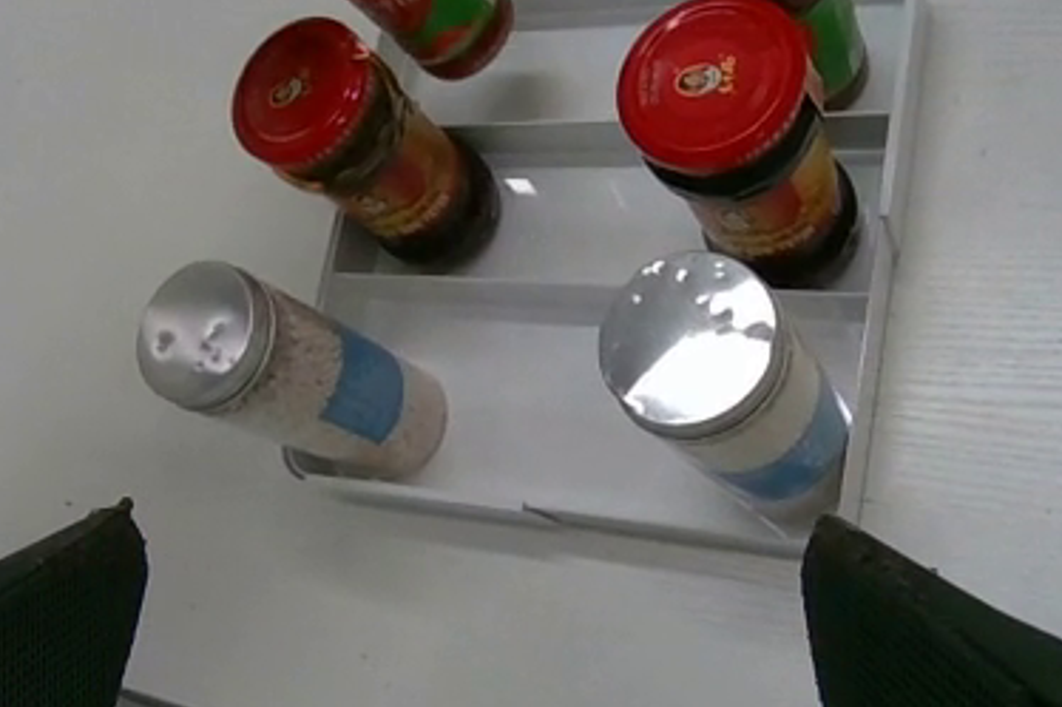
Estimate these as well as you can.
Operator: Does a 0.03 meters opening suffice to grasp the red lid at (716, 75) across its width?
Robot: no
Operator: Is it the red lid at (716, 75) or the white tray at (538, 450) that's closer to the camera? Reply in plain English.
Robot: Comparing the red lid at (716, 75) and the white tray at (538, 450), the smaller distance from the camera belongs to the red lid.
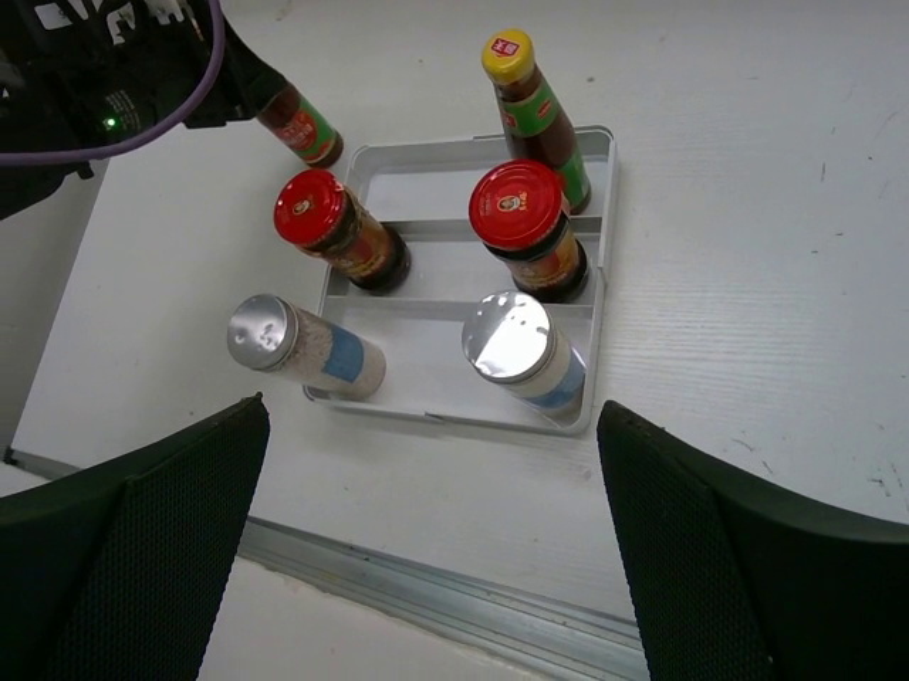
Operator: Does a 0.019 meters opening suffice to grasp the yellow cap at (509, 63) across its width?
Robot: no
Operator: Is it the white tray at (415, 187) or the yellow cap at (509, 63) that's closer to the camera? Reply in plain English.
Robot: Comparing the white tray at (415, 187) and the yellow cap at (509, 63), the smaller distance from the camera belongs to the yellow cap.
